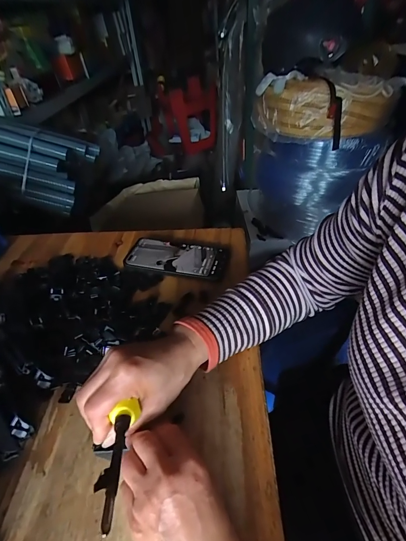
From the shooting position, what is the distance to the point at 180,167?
88.15 inches

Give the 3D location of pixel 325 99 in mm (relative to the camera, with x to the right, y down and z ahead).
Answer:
(285, -398, 733)

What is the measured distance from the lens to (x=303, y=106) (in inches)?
29.37

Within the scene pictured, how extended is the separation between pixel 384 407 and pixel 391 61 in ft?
2.823

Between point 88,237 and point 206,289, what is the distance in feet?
0.927

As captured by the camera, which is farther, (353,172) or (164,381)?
(353,172)

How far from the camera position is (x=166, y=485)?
0.216 meters

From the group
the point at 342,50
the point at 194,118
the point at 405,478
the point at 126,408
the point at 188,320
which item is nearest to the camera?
the point at 405,478

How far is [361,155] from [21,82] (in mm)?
1072

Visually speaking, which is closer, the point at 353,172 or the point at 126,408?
the point at 126,408

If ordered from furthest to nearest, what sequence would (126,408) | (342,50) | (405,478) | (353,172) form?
1. (353,172)
2. (342,50)
3. (126,408)
4. (405,478)

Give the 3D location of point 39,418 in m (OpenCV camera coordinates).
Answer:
(-0.173, 0.157, 0.334)

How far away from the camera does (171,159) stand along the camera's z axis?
218.5 cm

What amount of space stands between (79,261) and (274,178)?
633 mm

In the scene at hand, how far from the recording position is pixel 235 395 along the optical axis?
0.335 metres

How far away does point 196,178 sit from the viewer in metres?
1.288

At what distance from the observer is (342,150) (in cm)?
81.8

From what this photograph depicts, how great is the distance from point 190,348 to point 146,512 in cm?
13.2

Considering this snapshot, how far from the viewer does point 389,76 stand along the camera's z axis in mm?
766

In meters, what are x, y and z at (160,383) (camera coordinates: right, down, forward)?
(-0.038, 0.100, 0.277)

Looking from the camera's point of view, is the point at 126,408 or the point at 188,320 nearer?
the point at 126,408

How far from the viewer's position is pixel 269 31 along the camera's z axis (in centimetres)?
79.0

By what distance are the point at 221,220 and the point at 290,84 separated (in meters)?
0.599
